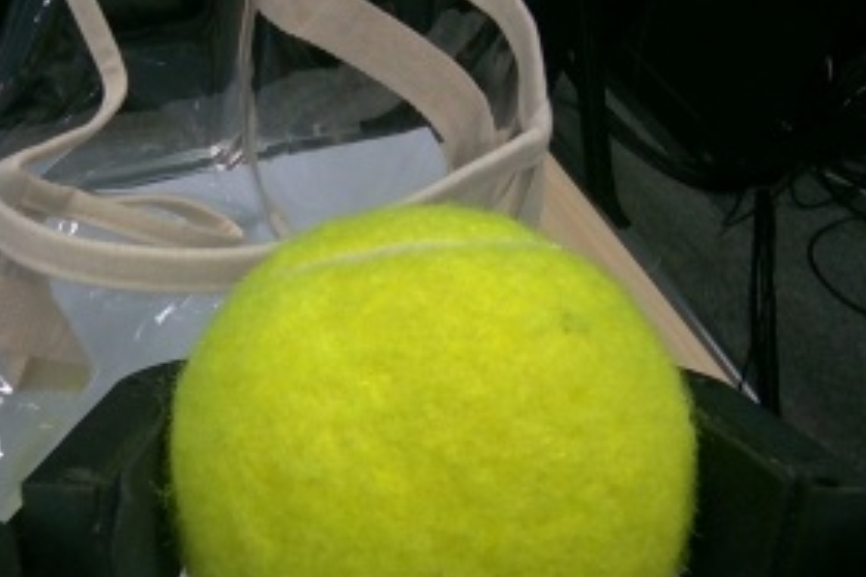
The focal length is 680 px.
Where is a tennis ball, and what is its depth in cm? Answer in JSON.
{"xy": [429, 448], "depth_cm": 6.6}
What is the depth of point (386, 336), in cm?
6.9
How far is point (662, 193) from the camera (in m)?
1.45
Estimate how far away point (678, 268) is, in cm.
134.0
